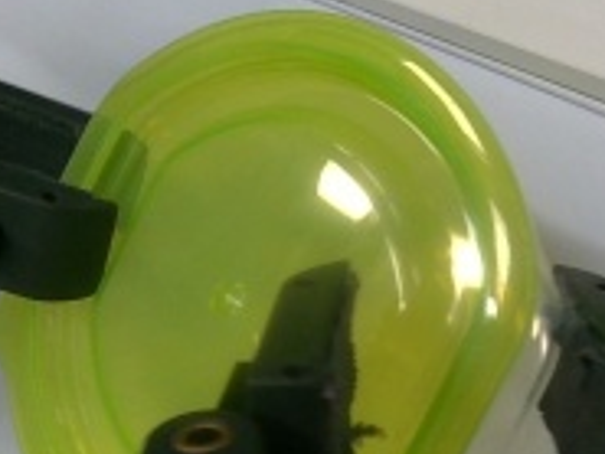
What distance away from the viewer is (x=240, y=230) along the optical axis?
135mm

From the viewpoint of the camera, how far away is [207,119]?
5.36 inches

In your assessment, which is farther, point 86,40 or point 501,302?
point 86,40

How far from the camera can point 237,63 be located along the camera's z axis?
0.430 feet

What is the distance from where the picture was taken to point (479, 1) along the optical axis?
0.230 metres

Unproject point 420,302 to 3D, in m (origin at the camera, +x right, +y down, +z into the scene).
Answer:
(0.019, 0.012, 0.112)

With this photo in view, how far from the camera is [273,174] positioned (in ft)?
0.435

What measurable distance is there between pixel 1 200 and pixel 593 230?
0.464 ft

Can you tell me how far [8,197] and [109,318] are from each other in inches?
1.37

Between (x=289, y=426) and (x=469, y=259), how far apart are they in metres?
0.046

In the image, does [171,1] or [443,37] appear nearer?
[443,37]

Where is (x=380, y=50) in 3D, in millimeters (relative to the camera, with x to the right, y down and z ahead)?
(13, -29, 120)

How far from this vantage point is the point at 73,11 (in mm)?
342

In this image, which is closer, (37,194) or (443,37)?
(37,194)

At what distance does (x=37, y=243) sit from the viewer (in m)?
0.116

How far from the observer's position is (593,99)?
202 millimetres

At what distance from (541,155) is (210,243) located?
11.2cm

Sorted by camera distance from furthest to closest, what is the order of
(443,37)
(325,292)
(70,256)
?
(443,37)
(70,256)
(325,292)

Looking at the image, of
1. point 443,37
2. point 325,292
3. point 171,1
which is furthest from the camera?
point 171,1

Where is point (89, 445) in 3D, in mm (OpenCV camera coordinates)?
(-40, 42, 135)

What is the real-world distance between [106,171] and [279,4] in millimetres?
170

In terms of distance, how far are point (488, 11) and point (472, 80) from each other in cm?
2.1

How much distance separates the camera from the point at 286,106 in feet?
0.425
